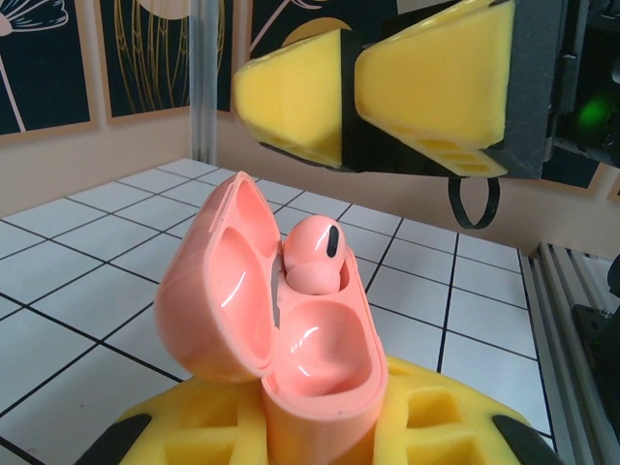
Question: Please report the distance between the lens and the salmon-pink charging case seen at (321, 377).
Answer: 69 mm

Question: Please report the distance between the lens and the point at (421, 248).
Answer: 611 mm

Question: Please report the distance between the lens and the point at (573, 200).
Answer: 651 mm

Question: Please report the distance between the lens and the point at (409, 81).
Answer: 94 mm

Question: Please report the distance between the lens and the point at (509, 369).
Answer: 391 mm

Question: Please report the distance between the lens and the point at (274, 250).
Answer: 93 mm

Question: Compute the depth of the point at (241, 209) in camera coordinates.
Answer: 85 mm

